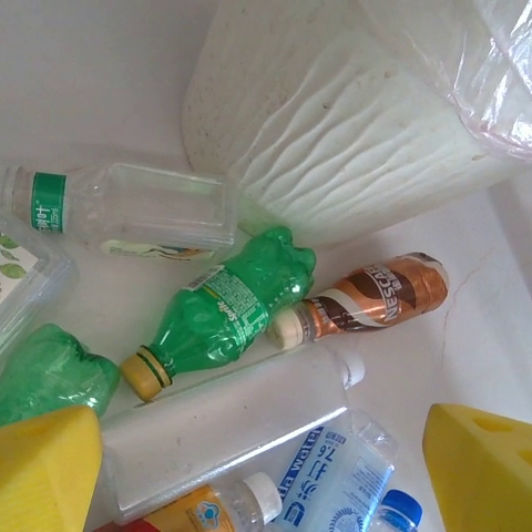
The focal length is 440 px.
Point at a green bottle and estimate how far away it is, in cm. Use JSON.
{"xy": [215, 316], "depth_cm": 28.3}
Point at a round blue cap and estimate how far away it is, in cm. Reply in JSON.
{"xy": [395, 499], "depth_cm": 34.4}
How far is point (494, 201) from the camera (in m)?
0.560
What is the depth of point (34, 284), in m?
0.239
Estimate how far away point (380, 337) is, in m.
0.412
